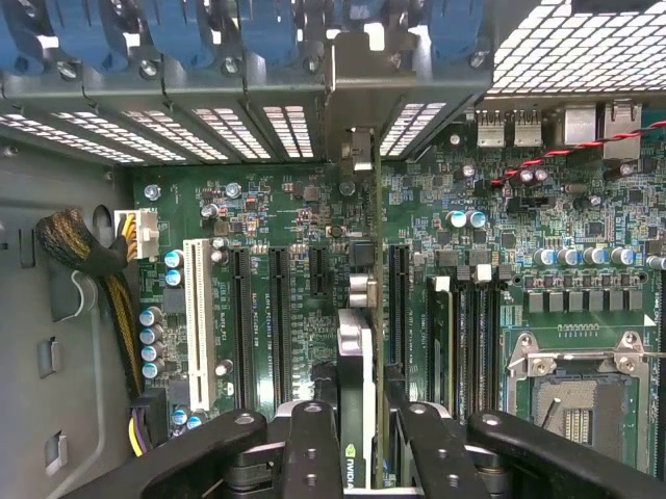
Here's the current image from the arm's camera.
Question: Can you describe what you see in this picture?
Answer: My black gripper reaches into an open computer case, with a graphics card standing upright between its fingers above a green motherboard with slots, capacitors and an empty-looking processor socket.

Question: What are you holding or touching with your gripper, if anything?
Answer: An NVIDIA graphics card, it appears

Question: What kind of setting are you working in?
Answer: I'm working inside an open metal computer case, above a green motherboard.

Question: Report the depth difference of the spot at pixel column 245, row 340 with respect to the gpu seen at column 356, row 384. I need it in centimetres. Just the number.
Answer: 8.2

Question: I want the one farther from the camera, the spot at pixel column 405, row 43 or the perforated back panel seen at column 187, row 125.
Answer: perforated back panel seen at column 187, row 125

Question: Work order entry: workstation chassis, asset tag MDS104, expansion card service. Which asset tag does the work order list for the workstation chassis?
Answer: The work order lists asset tag MDS104.

